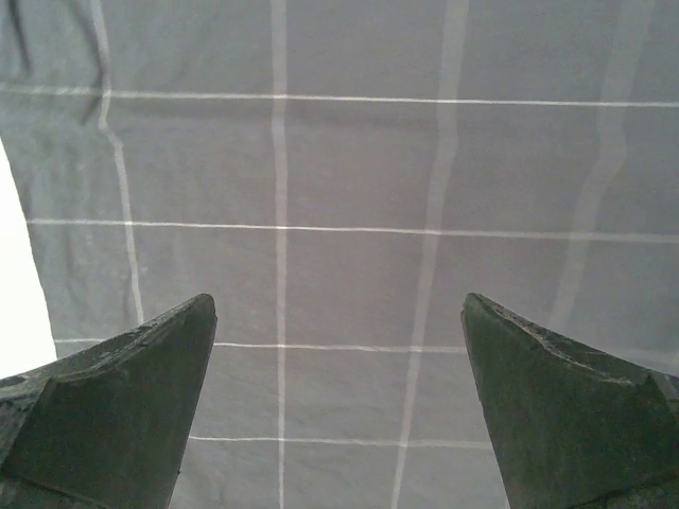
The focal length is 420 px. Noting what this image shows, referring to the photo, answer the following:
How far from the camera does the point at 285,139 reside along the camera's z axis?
0.811ft

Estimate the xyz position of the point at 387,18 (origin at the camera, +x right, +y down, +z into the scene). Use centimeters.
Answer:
(2.5, -12.9, 22.5)

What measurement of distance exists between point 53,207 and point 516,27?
297 mm

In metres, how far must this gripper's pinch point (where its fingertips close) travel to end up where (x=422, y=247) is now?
0.134

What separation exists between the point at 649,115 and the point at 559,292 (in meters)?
0.120

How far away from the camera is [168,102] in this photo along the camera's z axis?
0.786 ft

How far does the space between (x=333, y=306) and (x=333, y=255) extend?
38 mm

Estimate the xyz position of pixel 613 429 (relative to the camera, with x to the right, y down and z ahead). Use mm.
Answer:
(45, 29, 68)

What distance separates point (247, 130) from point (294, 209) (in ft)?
0.179

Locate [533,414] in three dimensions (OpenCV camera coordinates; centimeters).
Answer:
(4.4, 3.7, 9.5)

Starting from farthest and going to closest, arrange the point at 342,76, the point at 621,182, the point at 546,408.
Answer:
the point at 621,182, the point at 342,76, the point at 546,408

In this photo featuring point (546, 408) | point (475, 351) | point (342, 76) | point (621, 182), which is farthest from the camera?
point (621, 182)

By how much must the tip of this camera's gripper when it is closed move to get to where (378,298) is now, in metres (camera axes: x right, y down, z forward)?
(0.026, 0.013, 0.133)

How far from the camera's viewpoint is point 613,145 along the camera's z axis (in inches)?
9.78

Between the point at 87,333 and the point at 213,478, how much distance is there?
0.513ft

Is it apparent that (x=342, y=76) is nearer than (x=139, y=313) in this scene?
Yes

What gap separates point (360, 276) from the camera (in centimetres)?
27.7

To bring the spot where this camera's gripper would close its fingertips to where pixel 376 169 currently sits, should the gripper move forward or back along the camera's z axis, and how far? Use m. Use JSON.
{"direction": "forward", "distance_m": 0.104}

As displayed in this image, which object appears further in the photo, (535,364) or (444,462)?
(444,462)

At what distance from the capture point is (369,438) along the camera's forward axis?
32.4 centimetres

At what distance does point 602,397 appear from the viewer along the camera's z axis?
0.232ft

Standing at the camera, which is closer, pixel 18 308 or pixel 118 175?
pixel 118 175

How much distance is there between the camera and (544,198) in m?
0.259

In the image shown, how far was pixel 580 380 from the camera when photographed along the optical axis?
0.252 feet

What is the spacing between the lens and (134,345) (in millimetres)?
96

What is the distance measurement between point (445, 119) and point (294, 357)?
190mm

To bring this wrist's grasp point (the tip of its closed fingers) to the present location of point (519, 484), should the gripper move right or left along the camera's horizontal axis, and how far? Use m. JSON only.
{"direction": "right", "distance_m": 0.046}
